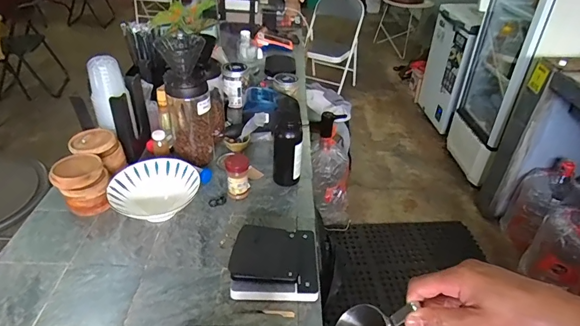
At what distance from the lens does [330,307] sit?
5.542ft

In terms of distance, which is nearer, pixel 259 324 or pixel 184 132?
pixel 259 324

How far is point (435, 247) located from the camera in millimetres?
1985

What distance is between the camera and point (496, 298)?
338 millimetres

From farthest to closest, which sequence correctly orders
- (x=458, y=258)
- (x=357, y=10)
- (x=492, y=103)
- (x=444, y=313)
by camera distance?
(x=357, y=10)
(x=492, y=103)
(x=458, y=258)
(x=444, y=313)

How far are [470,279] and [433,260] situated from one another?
67.14 inches

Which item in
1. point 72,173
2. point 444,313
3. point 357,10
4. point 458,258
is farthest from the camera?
point 357,10

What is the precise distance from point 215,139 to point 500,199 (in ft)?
5.888

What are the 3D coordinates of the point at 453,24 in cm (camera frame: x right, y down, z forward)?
(107.2, -91.1, 252.0)

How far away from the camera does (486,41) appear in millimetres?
2522

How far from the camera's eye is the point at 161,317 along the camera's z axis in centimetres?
66.8

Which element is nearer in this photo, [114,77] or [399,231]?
[114,77]

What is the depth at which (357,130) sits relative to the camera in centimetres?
274.8

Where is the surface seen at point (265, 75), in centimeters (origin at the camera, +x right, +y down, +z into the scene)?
(-9.2, -33.4, 146.1)

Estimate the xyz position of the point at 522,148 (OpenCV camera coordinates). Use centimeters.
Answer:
(119.0, -7.3, 196.8)

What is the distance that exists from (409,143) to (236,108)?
171.4 cm

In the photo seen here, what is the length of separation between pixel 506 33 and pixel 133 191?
95.68 inches

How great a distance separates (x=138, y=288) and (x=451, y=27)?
254.3 cm

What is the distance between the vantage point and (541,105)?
1764mm

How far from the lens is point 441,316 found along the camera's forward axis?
0.362m

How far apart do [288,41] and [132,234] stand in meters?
1.212

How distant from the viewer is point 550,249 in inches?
66.15

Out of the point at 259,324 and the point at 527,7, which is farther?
the point at 527,7
